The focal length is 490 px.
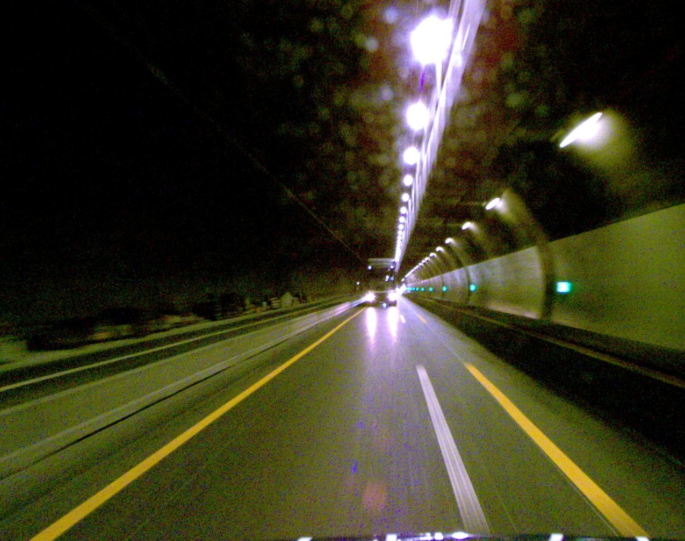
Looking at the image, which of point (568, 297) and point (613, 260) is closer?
point (613, 260)

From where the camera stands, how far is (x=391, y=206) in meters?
38.0

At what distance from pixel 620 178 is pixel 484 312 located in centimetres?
1665

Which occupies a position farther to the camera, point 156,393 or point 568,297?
point 568,297

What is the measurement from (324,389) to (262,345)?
4.88 m

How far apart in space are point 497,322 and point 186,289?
1587 centimetres

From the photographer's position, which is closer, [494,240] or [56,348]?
[56,348]

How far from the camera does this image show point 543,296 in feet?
62.4

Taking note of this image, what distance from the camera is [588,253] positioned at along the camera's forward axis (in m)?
14.2

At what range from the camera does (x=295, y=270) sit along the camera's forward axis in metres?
52.4

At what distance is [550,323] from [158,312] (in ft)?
55.6

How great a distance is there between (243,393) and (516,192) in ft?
42.5

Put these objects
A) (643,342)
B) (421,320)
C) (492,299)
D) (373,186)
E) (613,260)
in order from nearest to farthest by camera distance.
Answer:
(643,342) → (613,260) → (421,320) → (492,299) → (373,186)

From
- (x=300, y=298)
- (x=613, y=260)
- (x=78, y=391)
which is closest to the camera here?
(x=78, y=391)

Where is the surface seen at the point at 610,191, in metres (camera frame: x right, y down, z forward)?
(6.63, -1.94, 11.44)

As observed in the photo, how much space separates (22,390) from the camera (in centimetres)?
949

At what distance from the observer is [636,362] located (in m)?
8.92

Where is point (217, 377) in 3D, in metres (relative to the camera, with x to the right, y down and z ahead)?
(-2.27, 2.01, 9.42)

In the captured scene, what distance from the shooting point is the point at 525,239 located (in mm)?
19829

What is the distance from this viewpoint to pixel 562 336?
1372 cm

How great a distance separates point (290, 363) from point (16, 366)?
270 inches

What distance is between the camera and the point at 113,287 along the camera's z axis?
19.8 m

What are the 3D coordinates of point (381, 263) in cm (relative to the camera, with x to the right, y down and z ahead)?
(354, -53, 4137)
